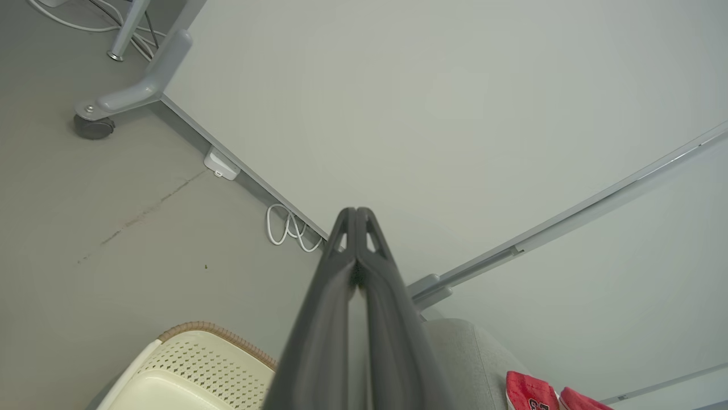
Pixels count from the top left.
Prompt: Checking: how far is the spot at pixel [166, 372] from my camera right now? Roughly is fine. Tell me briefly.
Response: It's 422 mm away.

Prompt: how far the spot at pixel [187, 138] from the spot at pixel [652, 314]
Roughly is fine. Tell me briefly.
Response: My estimate is 1632 mm.

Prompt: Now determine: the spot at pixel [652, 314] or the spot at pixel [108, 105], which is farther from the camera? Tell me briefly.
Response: The spot at pixel [652, 314] is deeper.

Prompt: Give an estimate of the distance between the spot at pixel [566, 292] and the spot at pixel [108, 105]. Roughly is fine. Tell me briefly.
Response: Best guess: 1361 mm.

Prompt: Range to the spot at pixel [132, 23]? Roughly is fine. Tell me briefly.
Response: Approximately 691 mm.

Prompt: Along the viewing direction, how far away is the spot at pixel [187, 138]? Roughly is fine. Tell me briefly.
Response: I'd estimate 762 mm.

